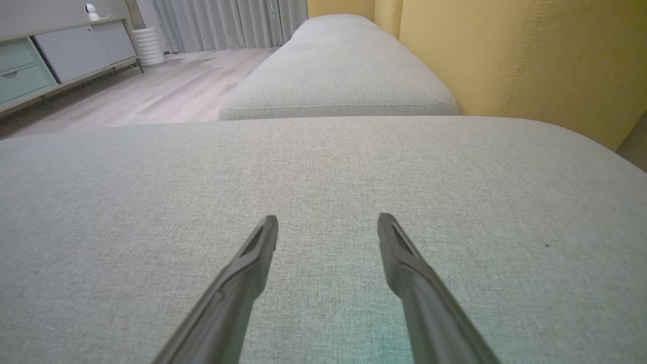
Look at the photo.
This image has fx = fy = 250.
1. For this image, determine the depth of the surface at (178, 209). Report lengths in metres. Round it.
0.20
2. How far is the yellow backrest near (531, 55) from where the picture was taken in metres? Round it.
0.41
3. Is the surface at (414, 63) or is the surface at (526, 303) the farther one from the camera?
surface at (414, 63)
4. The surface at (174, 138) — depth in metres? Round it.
0.32
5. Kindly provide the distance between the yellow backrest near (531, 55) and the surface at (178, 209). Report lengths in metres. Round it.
0.58
